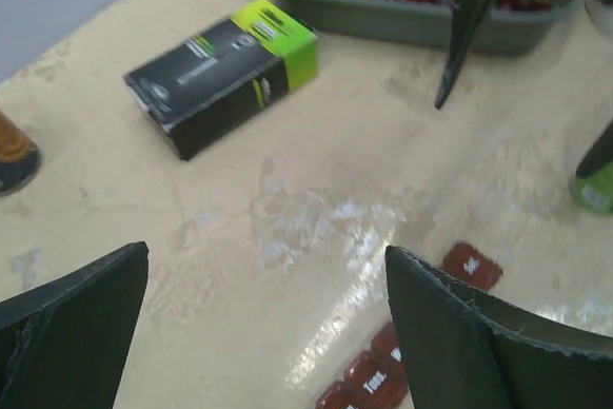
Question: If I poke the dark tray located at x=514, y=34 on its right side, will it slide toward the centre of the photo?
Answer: yes

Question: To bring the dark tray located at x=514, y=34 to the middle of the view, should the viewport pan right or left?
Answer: right

